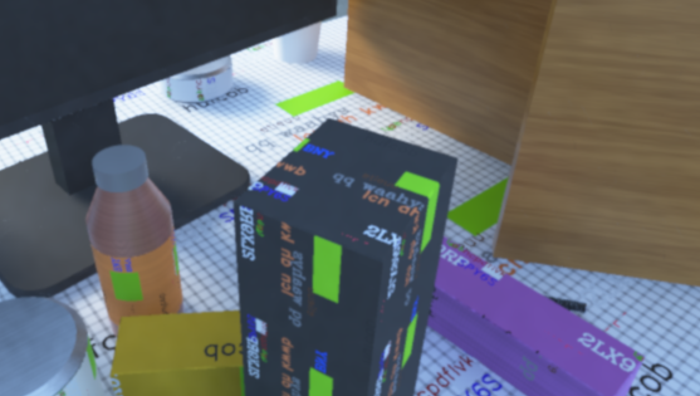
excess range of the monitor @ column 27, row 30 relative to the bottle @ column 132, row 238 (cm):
6
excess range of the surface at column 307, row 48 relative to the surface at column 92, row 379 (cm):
48
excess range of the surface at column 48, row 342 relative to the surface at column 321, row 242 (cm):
4
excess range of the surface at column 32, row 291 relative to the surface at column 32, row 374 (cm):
18
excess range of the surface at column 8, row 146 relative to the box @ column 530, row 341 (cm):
20
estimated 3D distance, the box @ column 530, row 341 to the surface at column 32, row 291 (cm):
34
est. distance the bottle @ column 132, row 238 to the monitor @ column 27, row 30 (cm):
18
